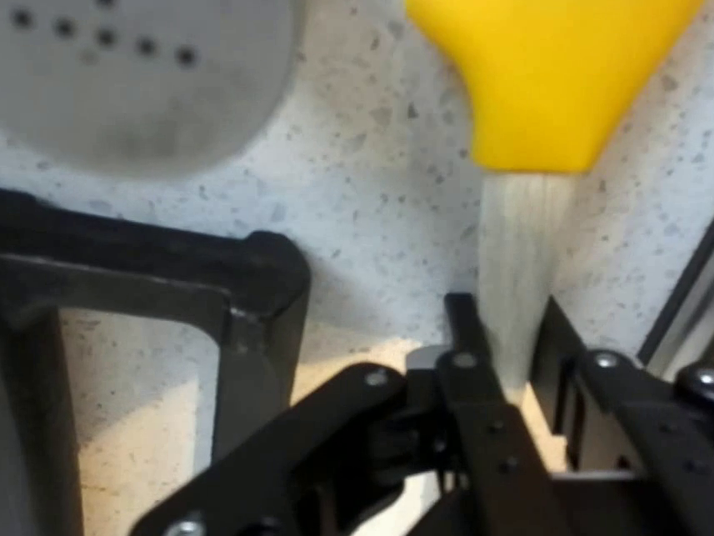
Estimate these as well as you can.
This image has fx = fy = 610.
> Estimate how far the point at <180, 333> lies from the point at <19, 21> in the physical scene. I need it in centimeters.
about 12.9 centimeters
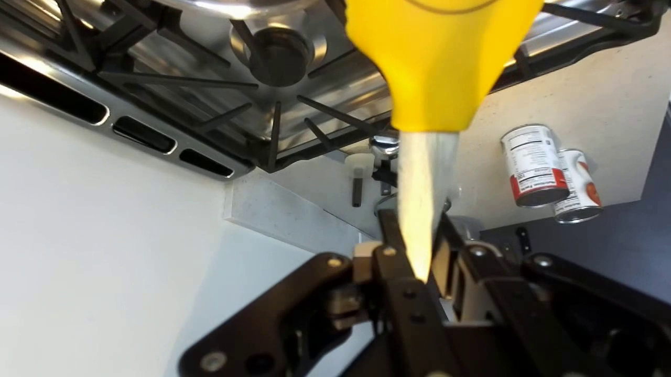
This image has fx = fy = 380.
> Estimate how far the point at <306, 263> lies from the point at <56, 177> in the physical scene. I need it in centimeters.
about 42.5 centimeters
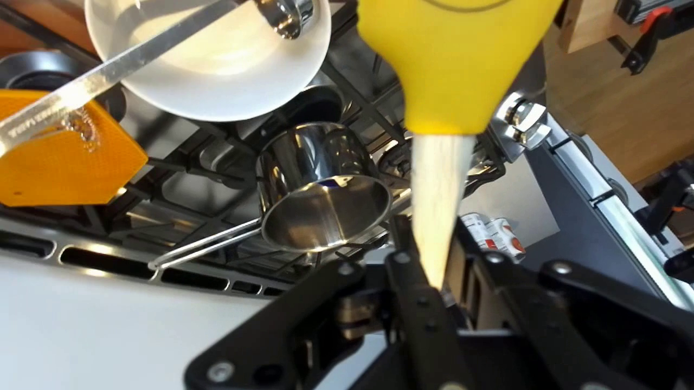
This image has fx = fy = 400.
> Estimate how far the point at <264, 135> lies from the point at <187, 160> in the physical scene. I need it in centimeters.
about 11.0 centimeters
